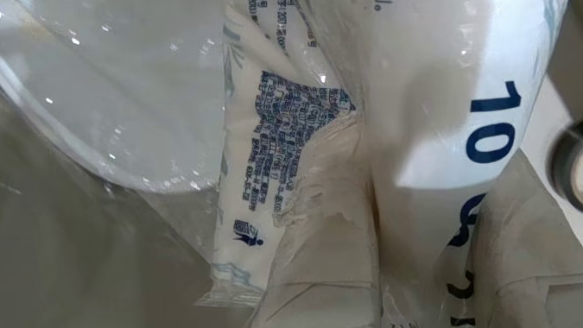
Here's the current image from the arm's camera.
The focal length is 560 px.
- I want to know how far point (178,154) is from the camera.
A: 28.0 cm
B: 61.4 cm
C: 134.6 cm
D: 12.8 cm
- A
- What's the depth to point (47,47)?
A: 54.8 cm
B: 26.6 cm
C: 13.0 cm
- B
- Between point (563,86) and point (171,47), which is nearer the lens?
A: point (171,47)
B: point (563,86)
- A
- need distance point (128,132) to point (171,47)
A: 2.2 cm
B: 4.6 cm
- B
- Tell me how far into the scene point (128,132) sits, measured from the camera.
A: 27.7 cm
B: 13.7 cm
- A
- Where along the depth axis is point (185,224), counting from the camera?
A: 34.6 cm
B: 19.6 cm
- A
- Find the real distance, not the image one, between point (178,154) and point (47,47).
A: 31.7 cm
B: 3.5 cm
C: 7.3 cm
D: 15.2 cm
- C
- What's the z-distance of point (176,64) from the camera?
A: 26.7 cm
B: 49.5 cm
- A
